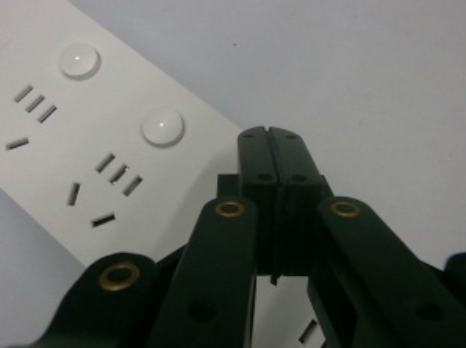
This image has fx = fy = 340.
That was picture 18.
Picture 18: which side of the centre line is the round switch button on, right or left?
left
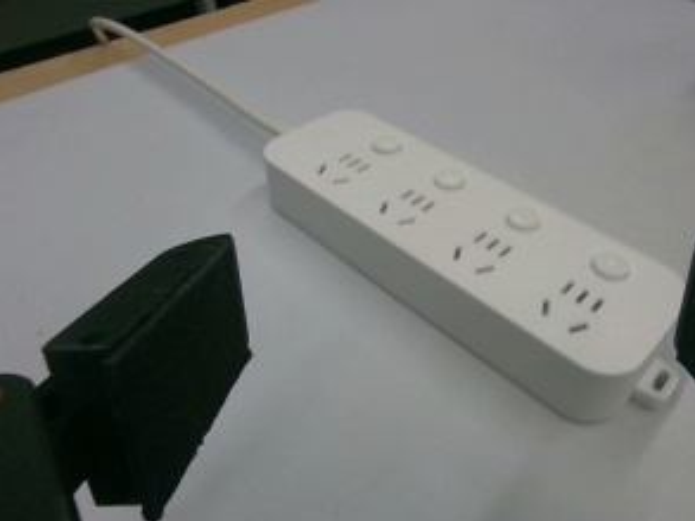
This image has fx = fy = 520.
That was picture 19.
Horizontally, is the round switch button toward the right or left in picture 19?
right
